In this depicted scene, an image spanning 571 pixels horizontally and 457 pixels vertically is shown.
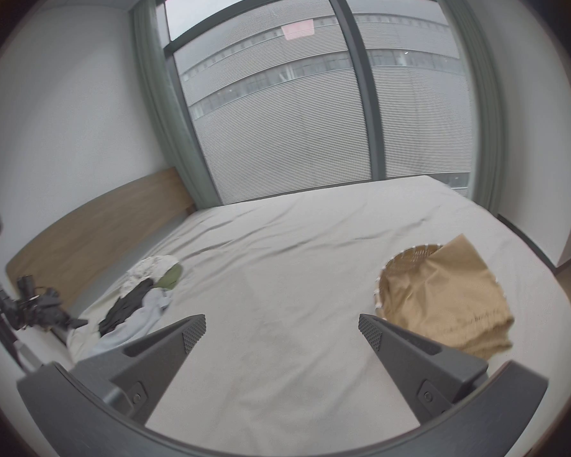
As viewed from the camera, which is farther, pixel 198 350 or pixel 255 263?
pixel 255 263

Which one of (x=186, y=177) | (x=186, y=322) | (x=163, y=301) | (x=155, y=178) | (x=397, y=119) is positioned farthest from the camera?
(x=186, y=177)

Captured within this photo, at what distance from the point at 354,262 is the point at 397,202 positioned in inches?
18.27

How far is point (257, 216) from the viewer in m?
0.943

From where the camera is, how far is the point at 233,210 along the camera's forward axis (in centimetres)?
116.4

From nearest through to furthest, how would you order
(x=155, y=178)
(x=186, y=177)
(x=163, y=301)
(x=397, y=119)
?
(x=163, y=301) → (x=397, y=119) → (x=155, y=178) → (x=186, y=177)

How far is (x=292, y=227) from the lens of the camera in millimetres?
716

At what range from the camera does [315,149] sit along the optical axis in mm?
1161

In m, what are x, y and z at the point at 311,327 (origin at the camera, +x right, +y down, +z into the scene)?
(0.056, 0.212, 0.320)

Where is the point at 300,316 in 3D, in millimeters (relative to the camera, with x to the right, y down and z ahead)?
(36, 201, 352)

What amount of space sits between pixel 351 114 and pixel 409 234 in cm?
97.4

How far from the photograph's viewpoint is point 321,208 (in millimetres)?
827

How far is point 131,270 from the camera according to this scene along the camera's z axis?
588 mm

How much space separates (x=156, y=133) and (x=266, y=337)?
166.0cm

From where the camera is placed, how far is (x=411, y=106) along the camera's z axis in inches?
30.82

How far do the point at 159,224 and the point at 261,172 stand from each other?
0.895 meters

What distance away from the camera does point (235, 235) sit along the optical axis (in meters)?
0.787

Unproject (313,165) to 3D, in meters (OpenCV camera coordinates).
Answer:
(0.216, -0.480, 1.216)

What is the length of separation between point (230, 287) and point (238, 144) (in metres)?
1.158

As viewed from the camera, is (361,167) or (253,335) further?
(361,167)

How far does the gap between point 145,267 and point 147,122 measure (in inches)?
48.97

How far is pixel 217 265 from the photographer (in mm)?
602
